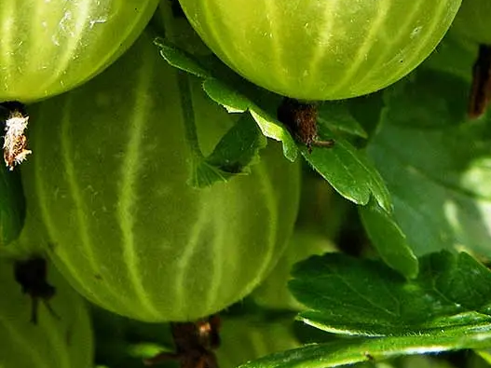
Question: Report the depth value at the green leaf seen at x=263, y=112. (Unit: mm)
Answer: about 109 mm

